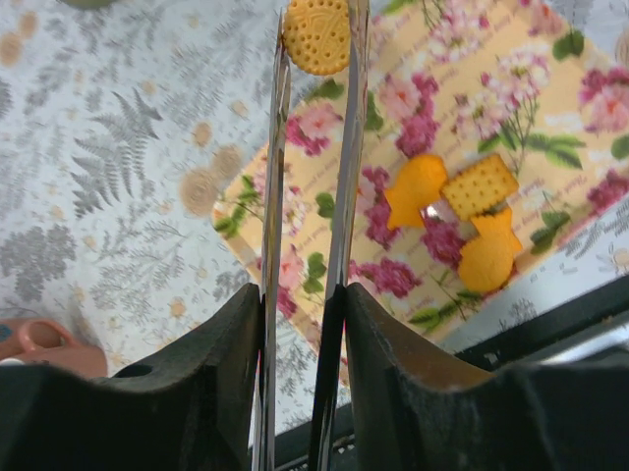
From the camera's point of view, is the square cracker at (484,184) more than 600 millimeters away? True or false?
False

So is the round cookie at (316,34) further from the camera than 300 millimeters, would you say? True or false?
False

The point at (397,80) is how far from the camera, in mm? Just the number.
335

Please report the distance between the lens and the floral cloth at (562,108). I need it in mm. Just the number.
298

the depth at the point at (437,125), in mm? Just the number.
326

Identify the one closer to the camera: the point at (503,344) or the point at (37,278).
point at (503,344)

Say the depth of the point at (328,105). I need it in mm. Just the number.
355

